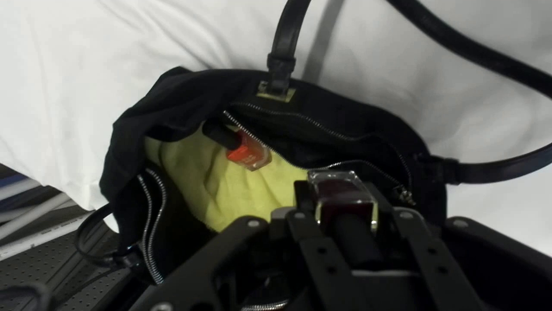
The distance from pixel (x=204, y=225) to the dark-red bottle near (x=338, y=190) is 23 cm.
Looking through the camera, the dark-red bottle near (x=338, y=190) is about 14 cm away.
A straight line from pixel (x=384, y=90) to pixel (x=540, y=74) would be 12 cm long.
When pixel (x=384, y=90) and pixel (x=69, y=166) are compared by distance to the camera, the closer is pixel (x=384, y=90).
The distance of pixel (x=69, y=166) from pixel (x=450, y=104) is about 49 cm.
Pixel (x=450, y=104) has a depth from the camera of 29 cm.
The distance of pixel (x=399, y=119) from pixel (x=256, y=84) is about 10 cm.
